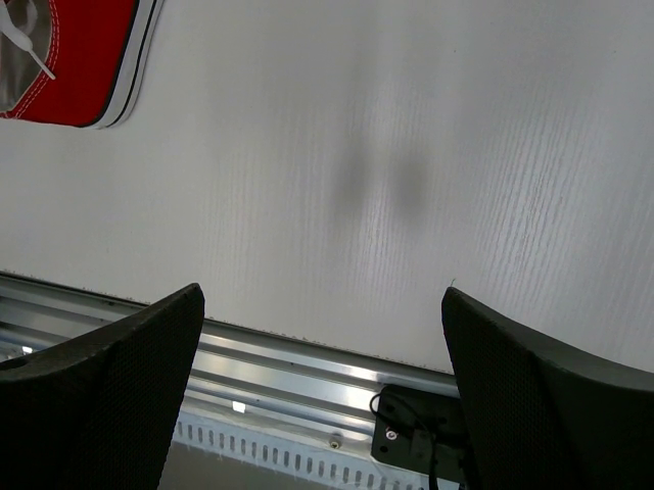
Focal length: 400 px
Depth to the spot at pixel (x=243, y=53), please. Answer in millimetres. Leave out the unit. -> 276
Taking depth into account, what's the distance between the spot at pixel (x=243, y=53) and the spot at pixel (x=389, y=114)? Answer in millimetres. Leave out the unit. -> 111
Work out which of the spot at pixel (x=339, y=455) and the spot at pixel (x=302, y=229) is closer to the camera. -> spot at pixel (x=302, y=229)
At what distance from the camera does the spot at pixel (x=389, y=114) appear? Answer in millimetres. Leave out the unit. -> 263
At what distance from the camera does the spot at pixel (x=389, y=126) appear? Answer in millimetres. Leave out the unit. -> 265
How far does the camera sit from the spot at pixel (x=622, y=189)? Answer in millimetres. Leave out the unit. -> 241
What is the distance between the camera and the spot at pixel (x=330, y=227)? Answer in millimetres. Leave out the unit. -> 295
